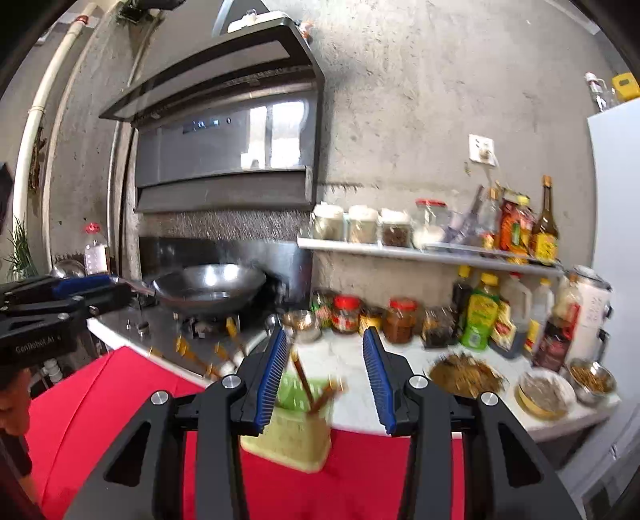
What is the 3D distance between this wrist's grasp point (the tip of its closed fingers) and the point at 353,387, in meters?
0.439

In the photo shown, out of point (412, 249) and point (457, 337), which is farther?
point (457, 337)

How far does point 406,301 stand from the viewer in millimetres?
688

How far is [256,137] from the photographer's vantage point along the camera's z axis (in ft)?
2.245

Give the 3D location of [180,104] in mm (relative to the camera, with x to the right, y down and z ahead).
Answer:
(-550, -652, 662)

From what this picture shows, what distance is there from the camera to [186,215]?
88.7 cm

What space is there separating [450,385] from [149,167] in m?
1.330

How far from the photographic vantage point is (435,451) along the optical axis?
0.157ft

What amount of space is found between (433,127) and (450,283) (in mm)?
488

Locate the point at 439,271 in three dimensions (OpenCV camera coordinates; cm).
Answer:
(35.5, -0.8, 69.6)

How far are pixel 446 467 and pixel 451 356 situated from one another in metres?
0.604

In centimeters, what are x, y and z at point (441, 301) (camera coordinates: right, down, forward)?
(37.2, 8.8, 71.4)

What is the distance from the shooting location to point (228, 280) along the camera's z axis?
80.4 centimetres

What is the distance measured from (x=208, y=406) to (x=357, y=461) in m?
0.362

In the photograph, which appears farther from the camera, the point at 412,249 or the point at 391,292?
the point at 391,292

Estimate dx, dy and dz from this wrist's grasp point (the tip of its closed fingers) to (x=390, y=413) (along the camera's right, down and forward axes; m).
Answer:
(0.020, 0.008, -0.061)

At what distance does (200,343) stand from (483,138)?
1.038 meters

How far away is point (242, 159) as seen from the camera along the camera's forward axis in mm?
716

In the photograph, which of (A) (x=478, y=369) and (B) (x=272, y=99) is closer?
(A) (x=478, y=369)

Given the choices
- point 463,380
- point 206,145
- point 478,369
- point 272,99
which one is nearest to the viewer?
point 463,380

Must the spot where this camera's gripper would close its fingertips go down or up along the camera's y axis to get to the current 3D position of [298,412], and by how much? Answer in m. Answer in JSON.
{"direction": "down", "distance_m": 0.135}

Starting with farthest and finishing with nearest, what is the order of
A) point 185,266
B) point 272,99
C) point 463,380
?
point 185,266 → point 272,99 → point 463,380

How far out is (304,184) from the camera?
2.332 feet

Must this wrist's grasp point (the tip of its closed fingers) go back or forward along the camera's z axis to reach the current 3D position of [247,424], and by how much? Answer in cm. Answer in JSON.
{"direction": "back", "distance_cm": 6.6}

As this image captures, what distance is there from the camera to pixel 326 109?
0.668 metres

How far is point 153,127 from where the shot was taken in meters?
0.764

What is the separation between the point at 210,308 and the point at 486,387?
0.685 m
